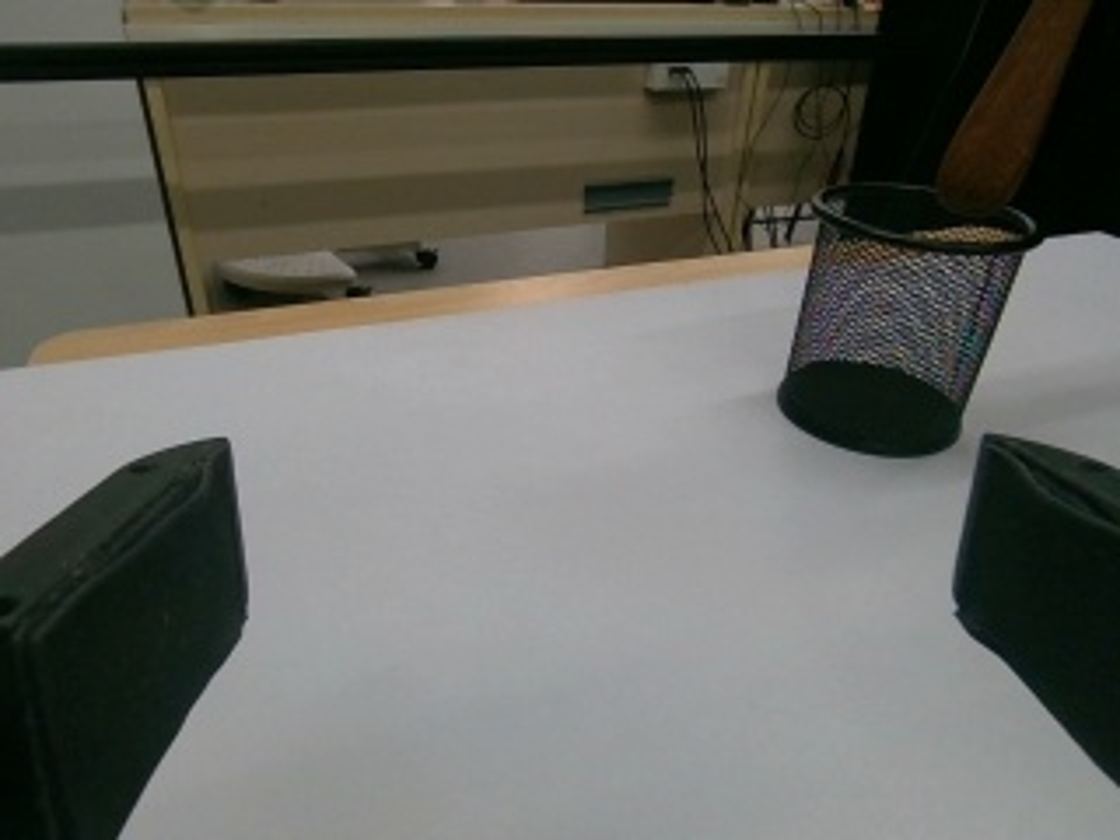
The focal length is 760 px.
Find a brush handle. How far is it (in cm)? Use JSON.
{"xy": [995, 141], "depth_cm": 30.0}
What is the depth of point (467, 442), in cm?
33.8
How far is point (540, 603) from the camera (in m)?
0.254
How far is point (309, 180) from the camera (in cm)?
138.6
